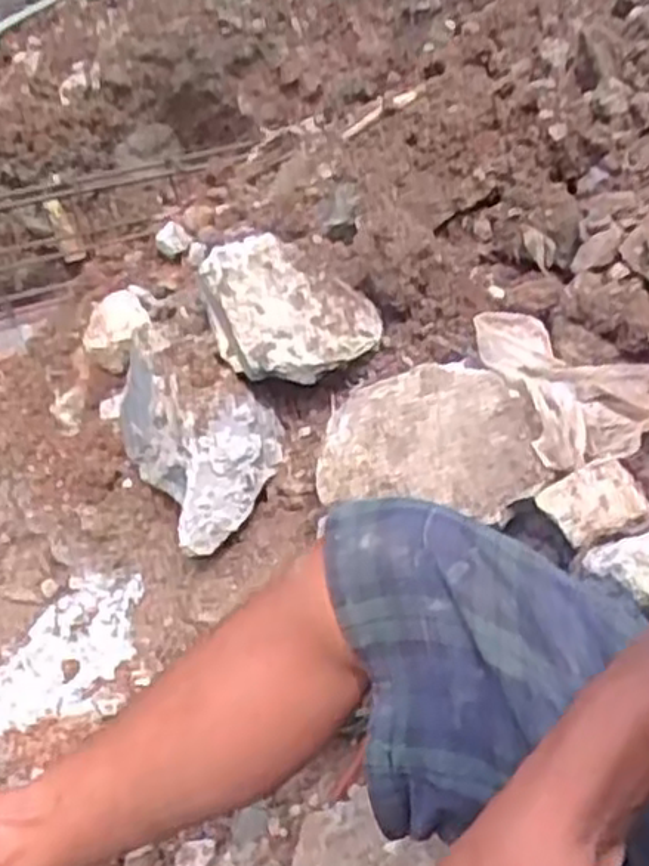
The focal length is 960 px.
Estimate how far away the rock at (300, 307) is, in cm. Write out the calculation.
Edge pixels: (205, 307), (377, 309)
Actual span ~ 17.7 cm
Span in the image = sqrt((377 - 205)**2 + (309 - 307)**2) = 172 px
Depth = focal length * actual span / span in the image = 960 * 17.7 / 172 = 98.8 cm
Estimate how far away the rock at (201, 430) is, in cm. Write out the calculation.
Edge pixels: (128, 364), (284, 458)
Actual span ~ 19.2 cm
Span in the image = sqrt((284 - 128)**2 + (458 - 364)**2) = 182 px
Depth = focal length * actual span / span in the image = 960 * 19.2 / 182 = 101.3 cm
